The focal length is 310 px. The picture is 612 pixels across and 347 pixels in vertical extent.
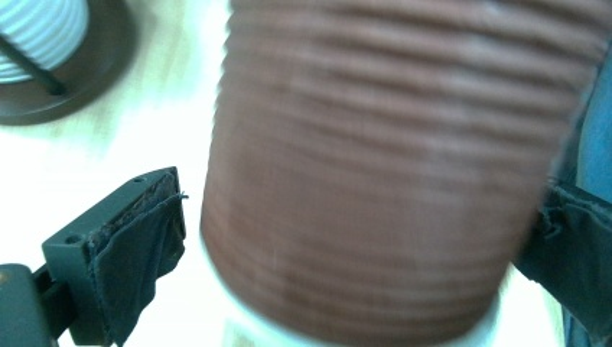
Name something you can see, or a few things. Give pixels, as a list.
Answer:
- brown wall [376,174]

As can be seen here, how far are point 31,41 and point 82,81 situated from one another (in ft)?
0.083

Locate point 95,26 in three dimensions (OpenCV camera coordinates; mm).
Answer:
(-113, -79, 167)

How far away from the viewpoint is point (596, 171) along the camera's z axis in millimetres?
168

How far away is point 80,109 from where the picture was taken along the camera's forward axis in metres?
0.166

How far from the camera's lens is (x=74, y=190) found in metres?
0.157

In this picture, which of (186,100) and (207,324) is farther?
(186,100)

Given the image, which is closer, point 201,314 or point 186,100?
point 201,314

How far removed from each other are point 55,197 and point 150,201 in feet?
0.390

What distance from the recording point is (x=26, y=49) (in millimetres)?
141

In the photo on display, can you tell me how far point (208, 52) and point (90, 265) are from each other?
0.516 feet

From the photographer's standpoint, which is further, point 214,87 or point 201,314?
point 214,87

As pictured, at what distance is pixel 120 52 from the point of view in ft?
0.556

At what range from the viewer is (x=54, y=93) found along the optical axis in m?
0.155

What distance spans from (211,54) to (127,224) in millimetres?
146

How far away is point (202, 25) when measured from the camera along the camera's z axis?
0.189 metres

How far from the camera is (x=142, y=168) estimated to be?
163 mm

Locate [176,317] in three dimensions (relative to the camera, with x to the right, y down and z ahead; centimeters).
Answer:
(-6.1, 6.8, 14.8)
